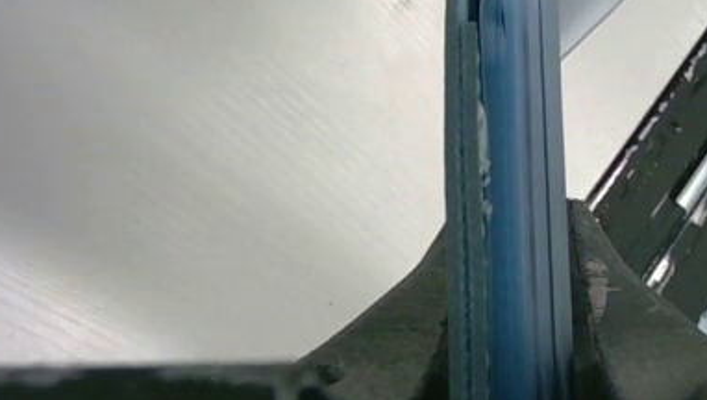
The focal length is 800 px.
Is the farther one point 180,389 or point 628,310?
point 628,310

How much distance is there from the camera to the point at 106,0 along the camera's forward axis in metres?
0.315

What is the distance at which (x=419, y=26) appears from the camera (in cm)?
35.7

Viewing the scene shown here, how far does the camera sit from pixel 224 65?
0.334m

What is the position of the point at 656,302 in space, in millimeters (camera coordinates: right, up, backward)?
(36, -13, -92)

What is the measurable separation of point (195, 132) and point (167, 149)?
0.039 ft

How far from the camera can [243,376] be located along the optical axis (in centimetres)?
3.8

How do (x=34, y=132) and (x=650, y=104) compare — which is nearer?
(x=34, y=132)

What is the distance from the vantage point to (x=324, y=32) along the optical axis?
344mm

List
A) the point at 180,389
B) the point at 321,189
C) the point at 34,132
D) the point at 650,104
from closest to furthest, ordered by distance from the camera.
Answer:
the point at 180,389 < the point at 34,132 < the point at 321,189 < the point at 650,104

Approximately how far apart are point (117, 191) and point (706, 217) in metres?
0.309

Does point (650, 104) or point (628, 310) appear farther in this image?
point (650, 104)

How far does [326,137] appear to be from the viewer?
0.355 meters

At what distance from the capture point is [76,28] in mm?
315

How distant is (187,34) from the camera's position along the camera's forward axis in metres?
0.327

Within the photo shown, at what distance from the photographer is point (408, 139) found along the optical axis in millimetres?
369

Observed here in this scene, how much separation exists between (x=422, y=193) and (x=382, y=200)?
0.067 ft

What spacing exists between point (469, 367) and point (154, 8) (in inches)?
10.52

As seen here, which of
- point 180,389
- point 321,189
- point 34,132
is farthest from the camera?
point 321,189

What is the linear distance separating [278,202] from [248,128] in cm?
3.4

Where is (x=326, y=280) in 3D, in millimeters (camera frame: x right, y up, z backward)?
(-10, -35, -370)

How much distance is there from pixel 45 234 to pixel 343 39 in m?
0.134

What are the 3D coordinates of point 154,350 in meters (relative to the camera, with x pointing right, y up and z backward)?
(-0.076, -0.059, -0.352)
